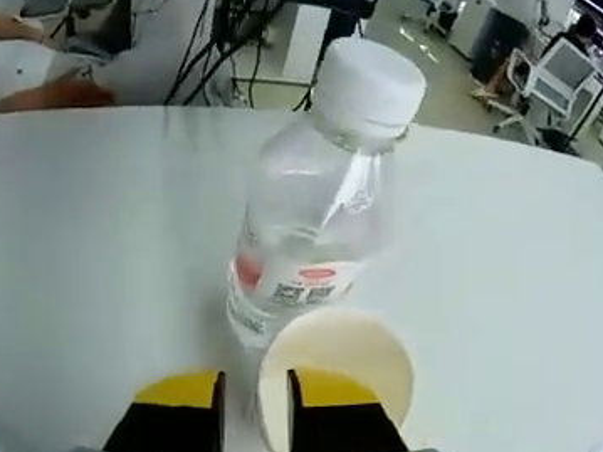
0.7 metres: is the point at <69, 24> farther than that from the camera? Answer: Yes
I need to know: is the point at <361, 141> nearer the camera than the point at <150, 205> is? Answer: Yes
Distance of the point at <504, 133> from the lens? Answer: 2.41 metres or so.
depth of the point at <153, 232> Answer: The depth is 0.24 metres.
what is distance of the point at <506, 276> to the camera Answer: Maybe 0.31 metres.
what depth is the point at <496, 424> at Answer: Estimated at 0.21 metres.
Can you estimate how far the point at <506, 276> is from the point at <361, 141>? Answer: Looks like 0.29 metres.
